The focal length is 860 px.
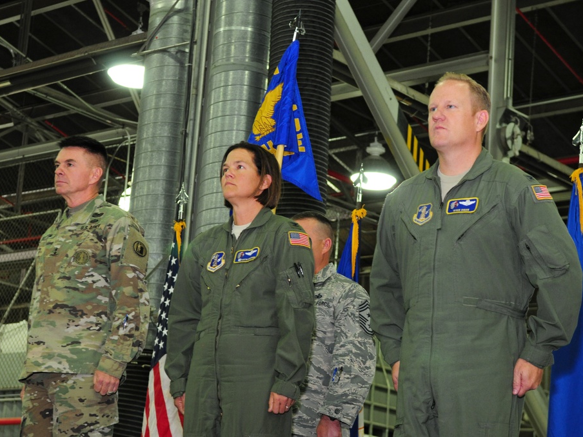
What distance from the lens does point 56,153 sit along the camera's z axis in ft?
42.3

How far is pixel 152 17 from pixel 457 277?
5.24 m

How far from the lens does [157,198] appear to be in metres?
6.91

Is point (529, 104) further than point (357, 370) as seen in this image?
Yes

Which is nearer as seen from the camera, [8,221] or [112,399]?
[112,399]

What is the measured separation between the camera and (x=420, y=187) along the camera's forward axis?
306 centimetres

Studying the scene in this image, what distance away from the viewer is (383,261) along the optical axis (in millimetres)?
3168

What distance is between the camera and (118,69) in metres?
9.59

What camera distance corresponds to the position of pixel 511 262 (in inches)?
111

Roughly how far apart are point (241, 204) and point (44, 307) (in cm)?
97

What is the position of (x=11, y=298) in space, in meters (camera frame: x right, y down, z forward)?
(-5.49, 1.57, 16.85)

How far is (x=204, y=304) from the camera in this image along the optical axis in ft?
11.5

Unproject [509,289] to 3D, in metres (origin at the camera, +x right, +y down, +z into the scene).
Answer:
(0.71, 0.23, 2.78)

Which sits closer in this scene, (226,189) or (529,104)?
(226,189)

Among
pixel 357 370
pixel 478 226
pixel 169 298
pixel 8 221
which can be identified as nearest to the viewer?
pixel 478 226

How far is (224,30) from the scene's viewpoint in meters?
6.16

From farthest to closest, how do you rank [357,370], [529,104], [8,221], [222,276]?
[8,221] → [529,104] → [357,370] → [222,276]

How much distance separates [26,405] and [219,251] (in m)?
1.04

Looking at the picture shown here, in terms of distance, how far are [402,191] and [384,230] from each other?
16cm

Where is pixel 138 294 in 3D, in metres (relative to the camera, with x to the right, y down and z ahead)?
(-0.67, 0.33, 3.73)

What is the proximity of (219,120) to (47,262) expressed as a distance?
2383 mm

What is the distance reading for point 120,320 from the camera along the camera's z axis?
12.0 ft

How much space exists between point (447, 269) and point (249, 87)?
3.46 m
